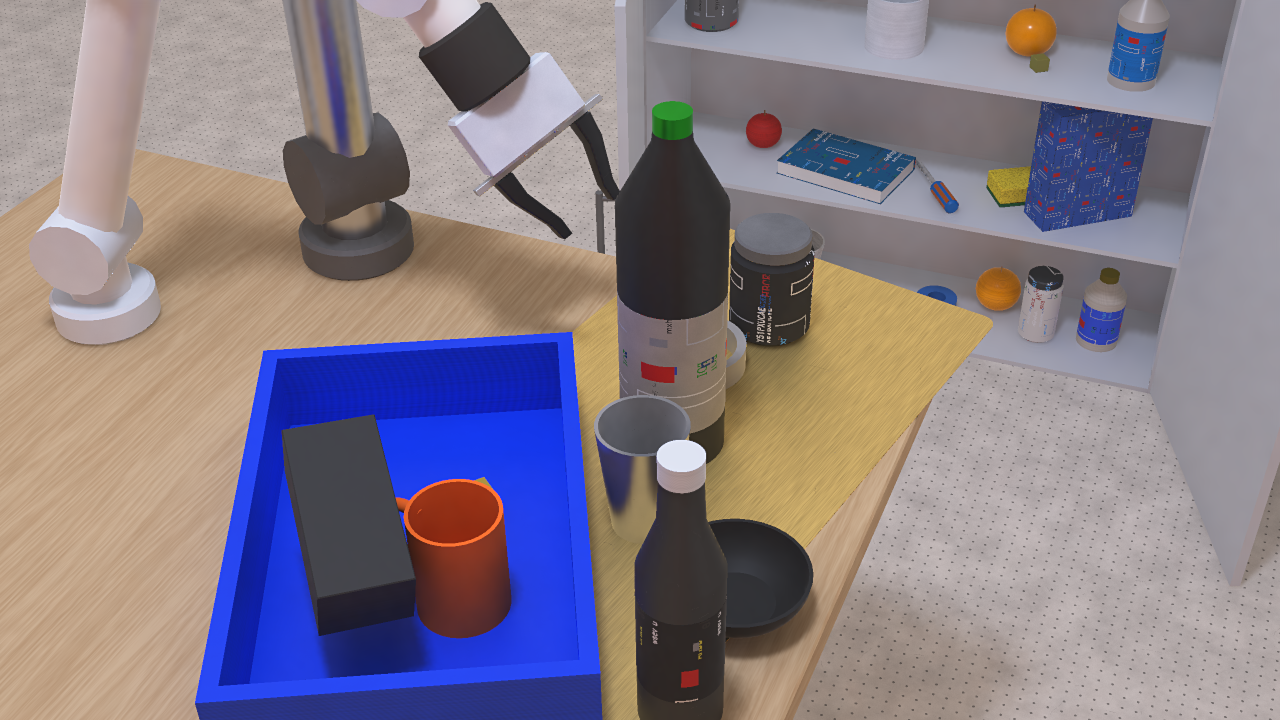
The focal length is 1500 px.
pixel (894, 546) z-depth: 2154 mm.
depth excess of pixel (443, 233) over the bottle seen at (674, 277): 420 mm.
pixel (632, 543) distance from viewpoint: 1179 mm.
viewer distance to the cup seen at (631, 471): 1123 mm.
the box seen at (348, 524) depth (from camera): 1028 mm.
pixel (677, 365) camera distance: 1179 mm.
